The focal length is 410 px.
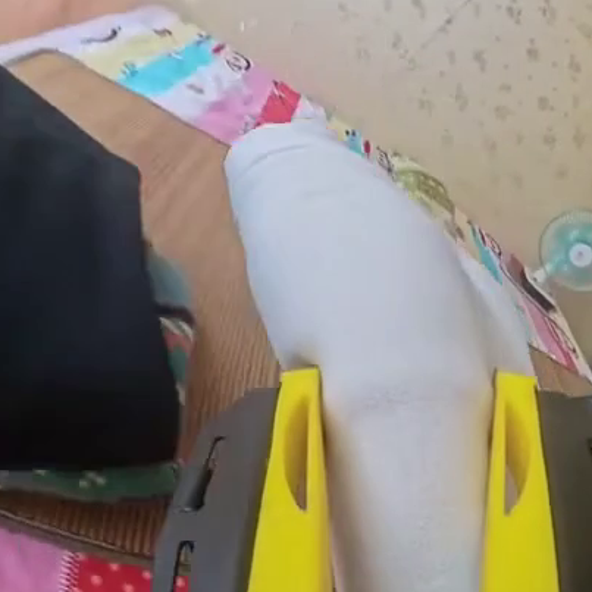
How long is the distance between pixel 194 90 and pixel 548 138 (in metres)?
1.417

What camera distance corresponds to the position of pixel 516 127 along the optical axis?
60.29 inches

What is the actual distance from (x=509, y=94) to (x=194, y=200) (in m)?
1.408

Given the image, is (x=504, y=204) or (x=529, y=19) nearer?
(x=529, y=19)

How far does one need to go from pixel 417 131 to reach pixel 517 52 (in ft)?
1.724

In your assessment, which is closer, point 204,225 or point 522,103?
point 204,225

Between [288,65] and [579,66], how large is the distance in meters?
1.161

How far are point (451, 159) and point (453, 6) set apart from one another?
639 mm

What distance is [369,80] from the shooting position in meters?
1.533

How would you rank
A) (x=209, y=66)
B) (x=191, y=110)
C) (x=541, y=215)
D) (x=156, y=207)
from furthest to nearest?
(x=541, y=215)
(x=209, y=66)
(x=191, y=110)
(x=156, y=207)

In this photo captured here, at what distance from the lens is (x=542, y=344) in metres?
1.282

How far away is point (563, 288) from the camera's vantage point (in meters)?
1.880

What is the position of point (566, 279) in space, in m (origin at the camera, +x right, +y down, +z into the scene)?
(1.180, -0.114, 1.583)

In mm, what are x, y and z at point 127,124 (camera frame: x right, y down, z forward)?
(-341, -338, 777)

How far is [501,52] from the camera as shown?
4.496ft

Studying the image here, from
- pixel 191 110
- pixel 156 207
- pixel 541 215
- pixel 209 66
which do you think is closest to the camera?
pixel 156 207

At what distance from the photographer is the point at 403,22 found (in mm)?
1384

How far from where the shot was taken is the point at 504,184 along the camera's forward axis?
168.4cm

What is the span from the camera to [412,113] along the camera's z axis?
1585mm

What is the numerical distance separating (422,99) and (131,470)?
166.8 cm

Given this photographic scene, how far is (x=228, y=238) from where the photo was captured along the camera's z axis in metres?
0.702

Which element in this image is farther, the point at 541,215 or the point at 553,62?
the point at 541,215

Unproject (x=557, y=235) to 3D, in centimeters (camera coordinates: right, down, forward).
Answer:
(109.1, -30.2, 153.9)
